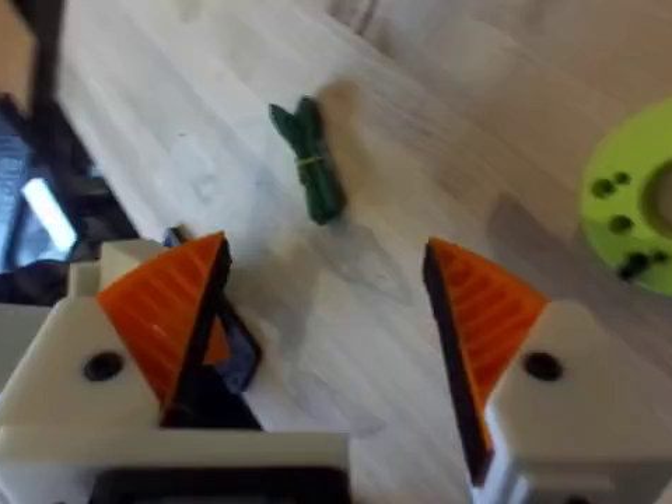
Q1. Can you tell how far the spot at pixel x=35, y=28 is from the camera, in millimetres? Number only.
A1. 894

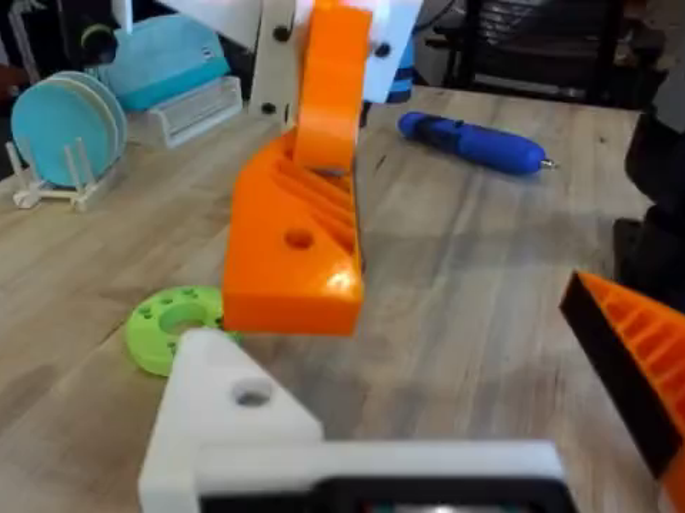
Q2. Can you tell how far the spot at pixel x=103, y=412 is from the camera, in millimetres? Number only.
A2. 351

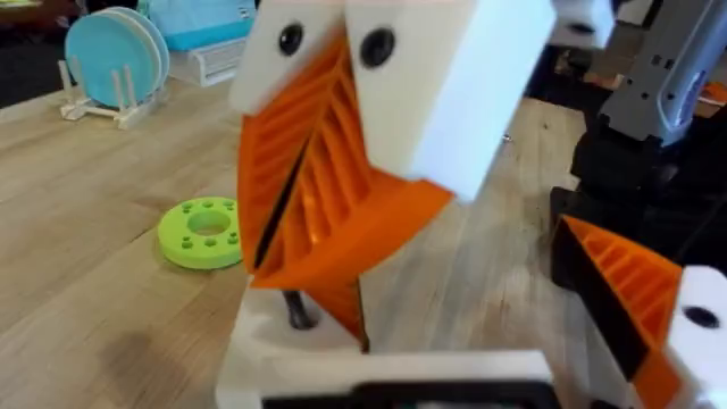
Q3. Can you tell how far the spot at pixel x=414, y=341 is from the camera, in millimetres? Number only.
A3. 341

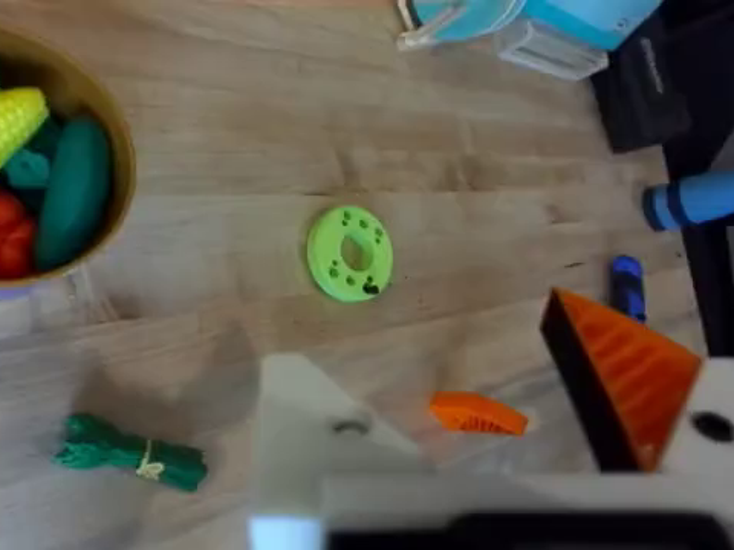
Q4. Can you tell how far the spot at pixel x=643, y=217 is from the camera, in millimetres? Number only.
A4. 902

